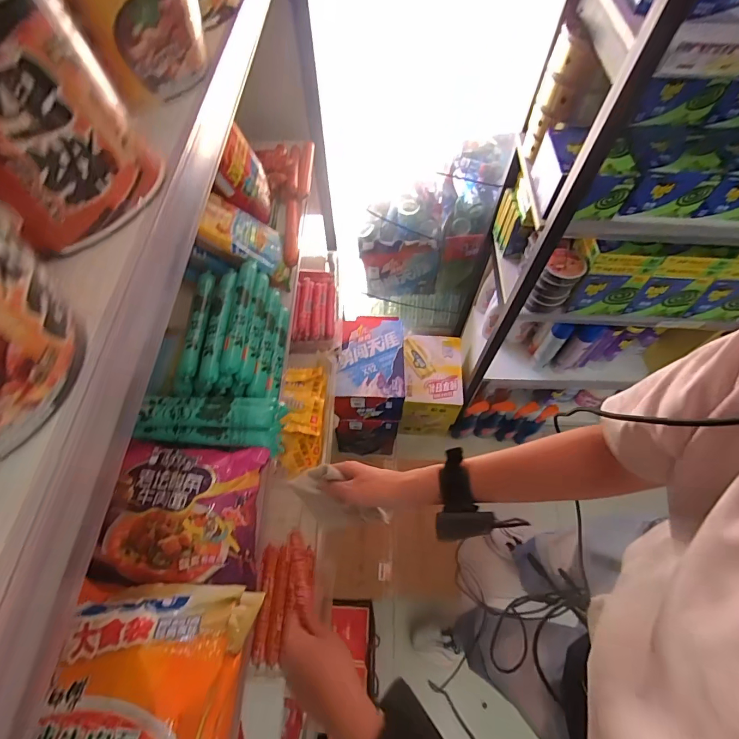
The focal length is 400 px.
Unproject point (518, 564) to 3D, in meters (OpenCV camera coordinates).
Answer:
(0.473, 0.620, 1.270)

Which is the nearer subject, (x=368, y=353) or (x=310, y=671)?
(x=310, y=671)

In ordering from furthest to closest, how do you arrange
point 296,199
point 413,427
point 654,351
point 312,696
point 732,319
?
1. point 413,427
2. point 654,351
3. point 732,319
4. point 296,199
5. point 312,696

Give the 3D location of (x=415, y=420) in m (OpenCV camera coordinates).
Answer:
(0.163, 0.180, 1.414)

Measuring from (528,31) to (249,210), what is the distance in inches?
38.95

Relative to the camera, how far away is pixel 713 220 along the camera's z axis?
74.0 centimetres

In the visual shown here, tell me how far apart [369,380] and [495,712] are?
105.6 centimetres

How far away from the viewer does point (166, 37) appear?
29.6cm

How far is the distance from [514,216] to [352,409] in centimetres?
67.4

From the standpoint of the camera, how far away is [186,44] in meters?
0.309

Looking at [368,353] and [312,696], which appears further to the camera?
[368,353]

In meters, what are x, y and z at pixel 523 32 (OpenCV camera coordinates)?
(0.407, -0.889, 1.056)

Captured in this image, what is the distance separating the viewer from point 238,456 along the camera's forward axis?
419mm

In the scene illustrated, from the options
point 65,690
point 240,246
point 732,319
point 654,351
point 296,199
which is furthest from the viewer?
point 654,351

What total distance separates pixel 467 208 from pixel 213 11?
0.974 meters

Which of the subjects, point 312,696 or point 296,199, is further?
point 296,199

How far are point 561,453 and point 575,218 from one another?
48.8cm

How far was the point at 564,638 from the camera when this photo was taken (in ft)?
2.232

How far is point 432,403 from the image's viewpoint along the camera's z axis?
129.4 cm

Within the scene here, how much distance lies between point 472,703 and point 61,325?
151.0 centimetres

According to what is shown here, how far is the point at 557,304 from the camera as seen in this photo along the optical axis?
3.049ft

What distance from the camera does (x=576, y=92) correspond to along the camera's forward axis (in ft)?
2.207

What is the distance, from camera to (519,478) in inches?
18.64
